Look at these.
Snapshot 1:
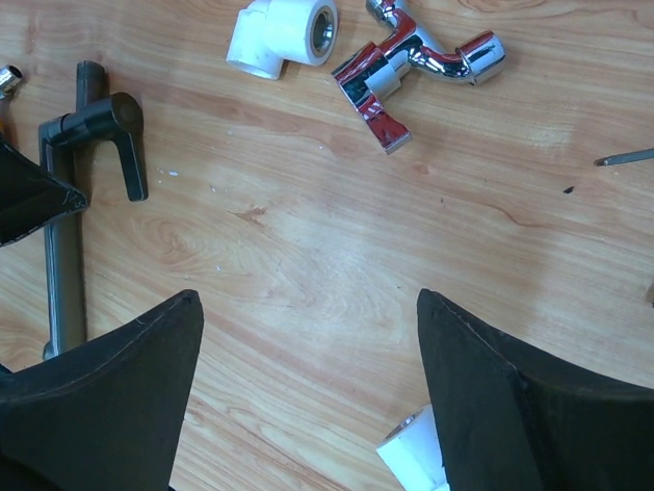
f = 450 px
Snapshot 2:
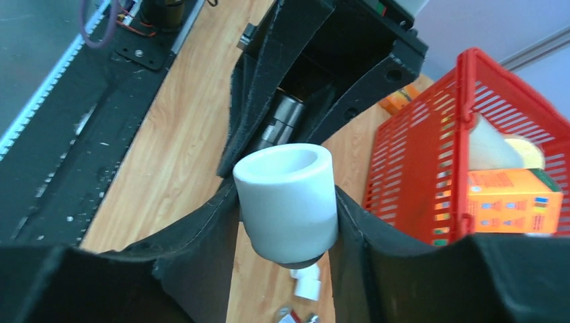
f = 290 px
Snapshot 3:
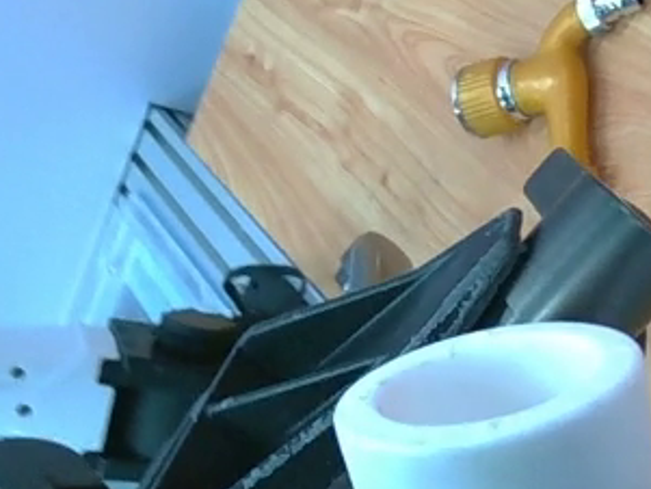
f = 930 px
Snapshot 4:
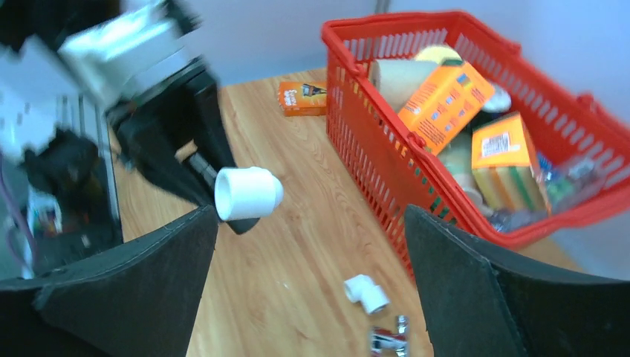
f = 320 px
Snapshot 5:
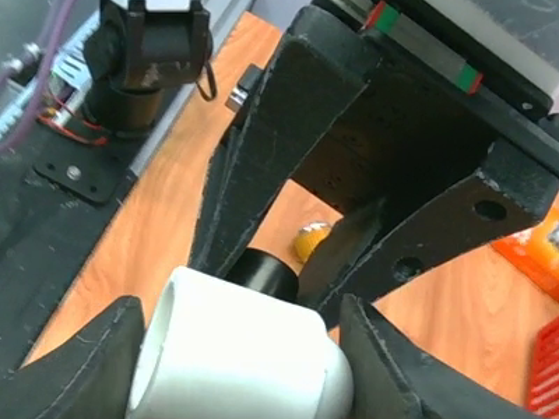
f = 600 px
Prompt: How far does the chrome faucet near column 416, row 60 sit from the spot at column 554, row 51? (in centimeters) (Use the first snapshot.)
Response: It's about 6.9 cm.

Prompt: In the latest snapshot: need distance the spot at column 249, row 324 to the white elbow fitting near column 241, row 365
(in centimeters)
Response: Somewhere around 0.8 cm.

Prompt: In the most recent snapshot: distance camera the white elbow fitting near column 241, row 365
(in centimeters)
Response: I'd estimate 11.1 cm.

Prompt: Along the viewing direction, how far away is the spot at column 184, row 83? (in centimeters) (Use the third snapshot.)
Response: 79.4 cm.

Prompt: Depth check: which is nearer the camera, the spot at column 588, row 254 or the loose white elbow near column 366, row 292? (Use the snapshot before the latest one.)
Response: The loose white elbow near column 366, row 292.

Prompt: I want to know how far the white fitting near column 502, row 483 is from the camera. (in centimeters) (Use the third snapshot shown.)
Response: 9.0 cm from the camera.

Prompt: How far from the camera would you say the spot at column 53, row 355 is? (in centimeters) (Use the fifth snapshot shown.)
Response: 10.2 cm, roughly.

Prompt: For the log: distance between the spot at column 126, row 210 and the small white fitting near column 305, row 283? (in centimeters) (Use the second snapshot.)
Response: Straight line: 27.8 cm.

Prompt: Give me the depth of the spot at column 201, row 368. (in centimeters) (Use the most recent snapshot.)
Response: Close to 10.8 cm.

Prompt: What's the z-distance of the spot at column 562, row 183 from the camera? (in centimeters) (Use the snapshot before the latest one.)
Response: Its depth is about 42.8 cm.

